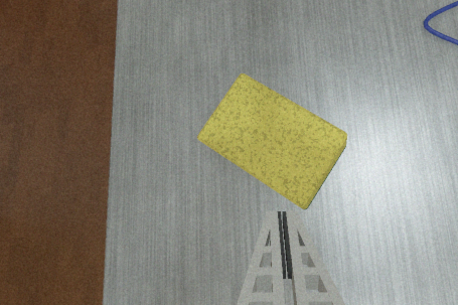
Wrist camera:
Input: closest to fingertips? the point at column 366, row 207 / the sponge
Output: sponge
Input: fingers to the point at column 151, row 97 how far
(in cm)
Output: 19.5
